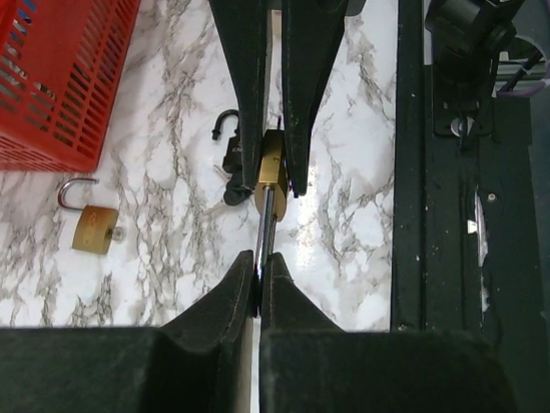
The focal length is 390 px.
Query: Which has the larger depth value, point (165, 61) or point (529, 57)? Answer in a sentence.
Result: That would be point (165, 61).
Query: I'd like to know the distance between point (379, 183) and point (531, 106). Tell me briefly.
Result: Estimated: 21.4 centimeters.
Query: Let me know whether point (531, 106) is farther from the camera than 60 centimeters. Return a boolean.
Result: false
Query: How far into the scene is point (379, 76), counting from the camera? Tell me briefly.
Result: Close to 55.2 centimeters.
